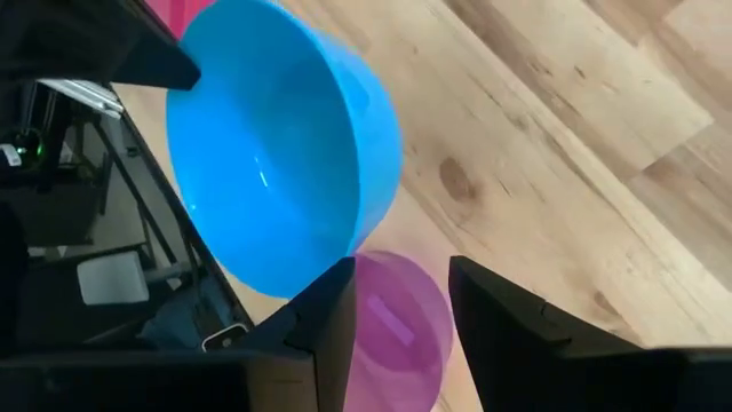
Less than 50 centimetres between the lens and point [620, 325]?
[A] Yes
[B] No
A
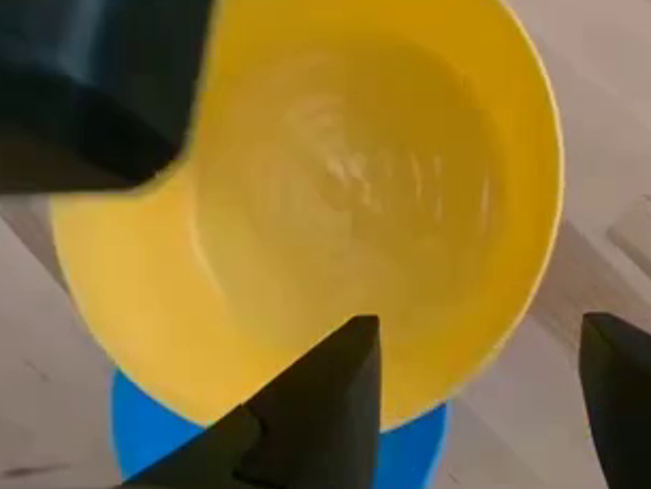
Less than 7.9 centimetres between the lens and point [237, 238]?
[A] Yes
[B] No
B
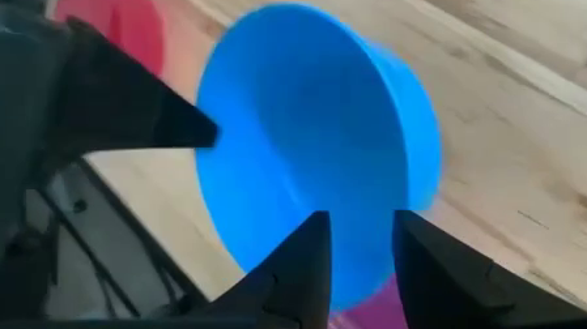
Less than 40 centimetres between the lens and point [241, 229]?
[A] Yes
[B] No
A
